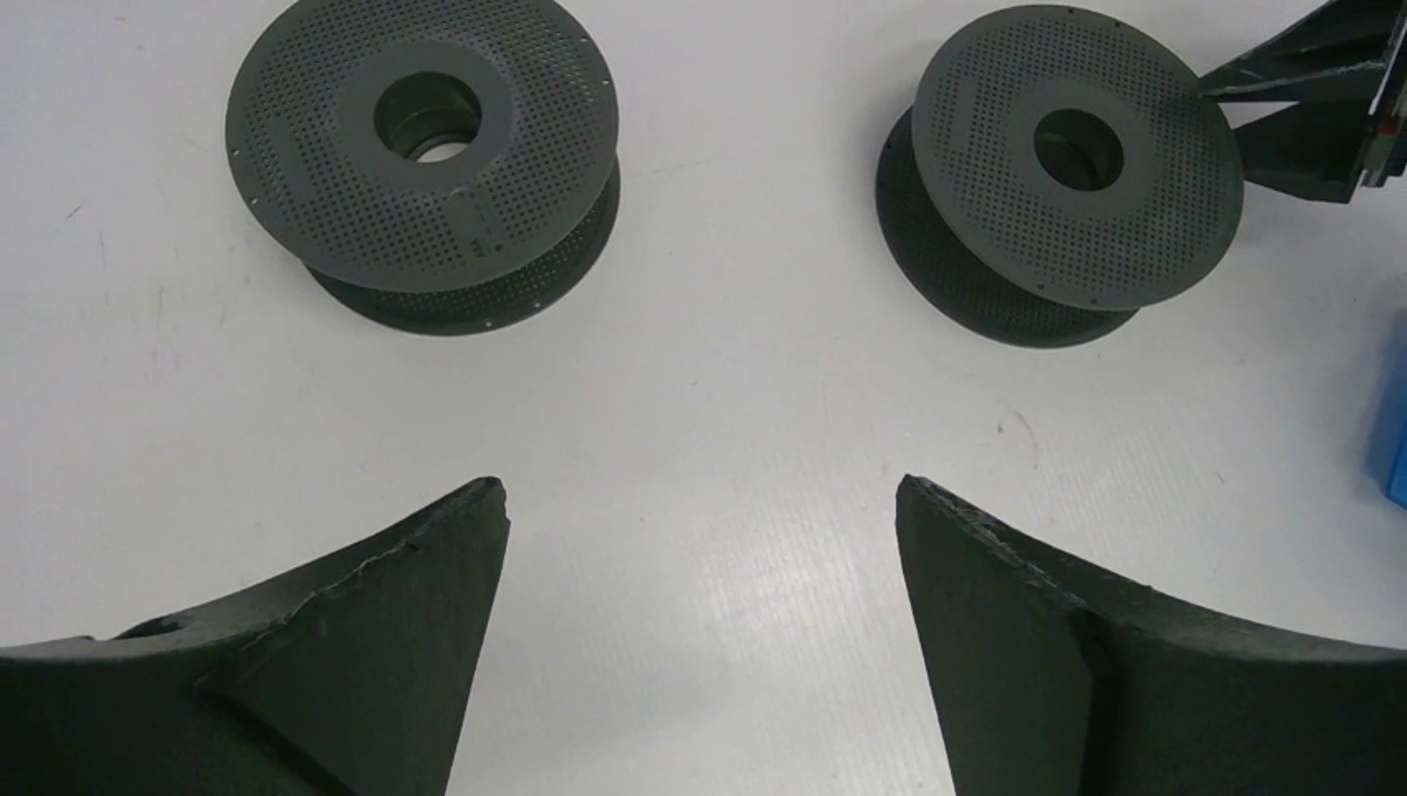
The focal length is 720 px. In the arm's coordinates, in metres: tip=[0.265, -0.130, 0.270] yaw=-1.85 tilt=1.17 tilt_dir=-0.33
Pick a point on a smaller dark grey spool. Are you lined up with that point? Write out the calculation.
Smaller dark grey spool: pixel (1057, 186)
Going straight down, the gripper lands at: (663, 571)
Offset right in the image ~ 0.214 m
Offset up in the image ~ 0.208 m
Image right, in the arm's axes = (cos(yaw), sin(yaw)) = (cos(-1.85), sin(-1.85)) = (-0.276, -0.961)
Image up, in the arm's axes = (-sin(yaw), cos(yaw)) = (0.961, -0.276)
Move = offset right * image right + offset up * image up = 0.214 * (-0.276, -0.961) + 0.208 * (0.961, -0.276) = (0.141, -0.263) m
Goal = tip + move = (0.265, -0.130) + (0.141, -0.263) = (0.406, -0.393) m
Distance to move = sqrt(0.141**2 + (-0.263)**2) = 0.298 m
Lined up (within 0.02 m)? 0.298 >= 0.02, so no
